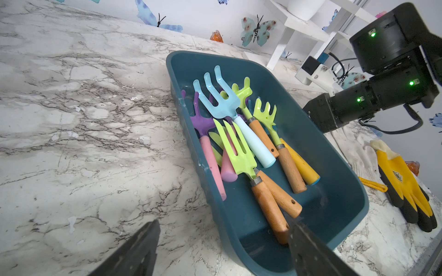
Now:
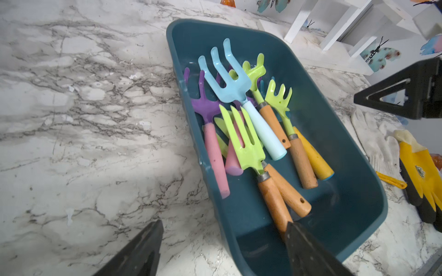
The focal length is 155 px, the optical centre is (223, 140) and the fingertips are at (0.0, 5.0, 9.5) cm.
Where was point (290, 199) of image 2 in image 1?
[282, 201]
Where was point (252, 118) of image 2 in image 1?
[243, 131]
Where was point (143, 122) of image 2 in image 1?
[144, 136]
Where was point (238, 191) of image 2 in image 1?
[234, 197]
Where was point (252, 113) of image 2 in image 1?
[242, 127]
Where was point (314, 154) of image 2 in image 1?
[301, 161]
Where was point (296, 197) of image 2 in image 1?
[287, 199]
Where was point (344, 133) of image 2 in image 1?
[325, 142]
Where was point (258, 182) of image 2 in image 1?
[251, 186]
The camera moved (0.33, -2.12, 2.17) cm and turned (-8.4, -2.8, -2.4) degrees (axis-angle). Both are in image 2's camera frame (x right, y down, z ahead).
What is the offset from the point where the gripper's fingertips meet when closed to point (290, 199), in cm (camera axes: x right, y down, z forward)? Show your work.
Match in image 1: (282, 201)
Lens distortion: small
Without the rotation = (282, 201) rotated by (8.4, 2.8, 2.4) degrees = (286, 179)
Shift in y = 179 - 199 = -20 px
Pixels from centre = 179 - 140 = 39 px
Depth = (focal length × move down - pixels from centre × move ahead) / shift = (155 × (-2.12) - 39 × 2.17) / (-20) = (-328.6 - 84.63) / (-20) = -413.23 / (-20) = 20.7 cm
Right of the camera ≈ 8.9 cm
Down from the camera ≈ 7.3 cm
Offset = (right, down, depth) - fingertips = (8.9, 7.3, 20.7) - (0.0, 5.0, 9.5) = (8.9, 2.3, 11.2) cm
Between the fingers? no
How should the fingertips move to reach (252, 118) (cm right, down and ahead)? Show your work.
Match in image 1: (243, 131)
Lens distortion: small
Without the rotation = (243, 131) rotated by (8.4, 2.8, 2.4) degrees = (252, 109)
Shift in y = 109 - 118 = -9 px, too small to triangulate
Depth by eye ≈ 24.6 cm
Right of the camera ≈ 4.7 cm
Down from the camera ≈ -3.3 cm
Offset = (right, down, depth) - fingertips = (4.7, -3.3, 24.6) - (0.0, 5.0, 9.5) = (4.7, -8.3, 15.1) cm
Between the fingers? no
